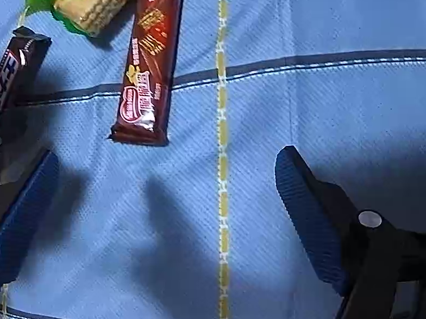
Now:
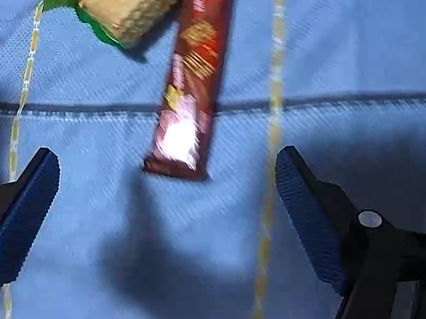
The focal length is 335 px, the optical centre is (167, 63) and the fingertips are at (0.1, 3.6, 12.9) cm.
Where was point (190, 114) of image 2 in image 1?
[147, 86]
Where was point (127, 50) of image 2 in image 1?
[94, 39]
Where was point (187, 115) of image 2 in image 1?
[145, 88]
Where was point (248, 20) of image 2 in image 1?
[195, 5]
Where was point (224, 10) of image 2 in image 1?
out of view
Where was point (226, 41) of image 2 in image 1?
[175, 23]
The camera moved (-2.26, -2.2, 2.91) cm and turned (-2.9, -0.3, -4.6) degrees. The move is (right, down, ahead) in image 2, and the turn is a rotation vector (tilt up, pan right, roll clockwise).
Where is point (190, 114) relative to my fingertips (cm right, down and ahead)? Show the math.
Match in image 1: (147, 86)
Lens distortion: small
With the camera's turn undone = (147, 86) rotated by (2.9, 0.3, 4.6) degrees = (148, 67)
Disparity in y = 67 − 114 = -47 px
Pixels from centre = 67 − 63 = 4 px
Depth = (focal length × move down − pixels from centre × move ahead) ÷ disparity = (335 × (-2.2) − 4 × 2.91) ÷ (-47) = (-737 − 11.64) ÷ (-47) = -748.64 ÷ (-47) = 15.9 cm
Right of the camera = (x − centre x) × depth ÷ focal length = (190 − 167) × 15.9 ÷ 335 = 1.1 cm
Down from the camera = (y − centre y) × depth ÷ focal length = (114 − 63) × 15.9 ÷ 335 = 2.4 cm
From the fingertips = (right, down, depth) − fingertips = (1.1, 2.4, 15.9) − (0.1, 3.6, 12.9) = (1.0, -1.2, 3.0) cm
Is that point where the fingertips would close? no
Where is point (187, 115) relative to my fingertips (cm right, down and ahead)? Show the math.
Match in image 1: (145, 88)
Lens distortion: small
With the camera's turn undone = (145, 88) rotated by (2.9, 0.3, 4.6) degrees = (146, 69)
Disparity in y = 69 − 115 = -46 px
Pixels from centre = 69 − 63 = 6 px
Depth = (focal length × move down − pixels from centre × move ahead) ÷ disparity = (335 × (-2.2) − 6 × 2.91) ÷ (-46) = (-737 − 17.46) ÷ (-46) = -754.46 ÷ (-46) = 16.4 cm
Right of the camera = (x − centre x) × depth ÷ focal length = (187 − 167) × 16.4 ÷ 335 = 1.0 cm
Down from the camera = (y − centre y) × depth ÷ focal length = (115 − 63) × 16.4 ÷ 335 = 2.5 cm
From the fingertips = (right, down, depth) − fingertips = (1.0, 2.5, 16.4) − (0.1, 3.6, 12.9) = (0.9, -1.1, 3.5) cm
Is that point where the fingertips would close? no
